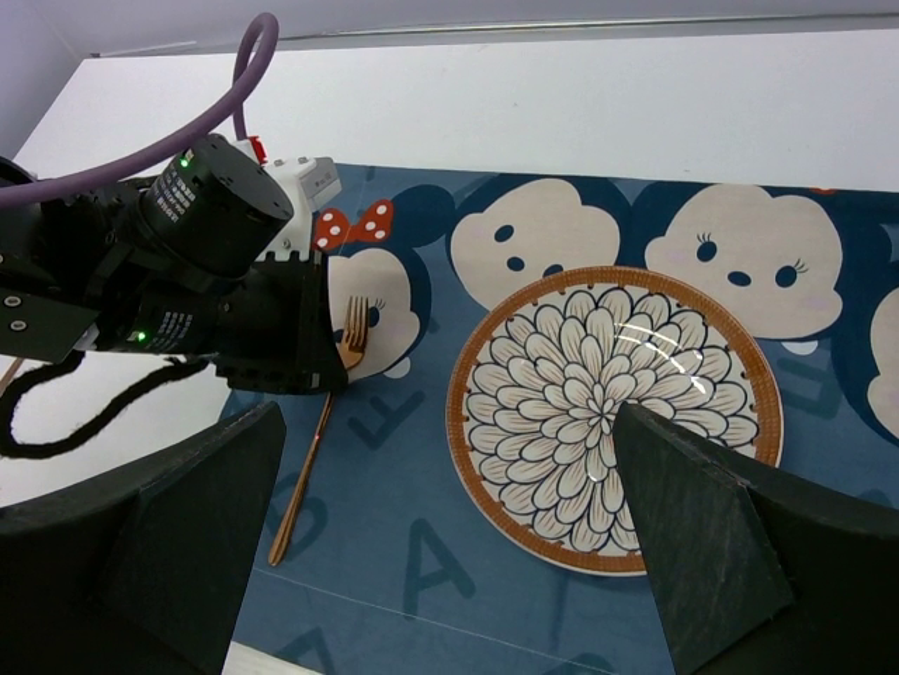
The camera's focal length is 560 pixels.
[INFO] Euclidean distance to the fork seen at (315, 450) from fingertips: 297mm
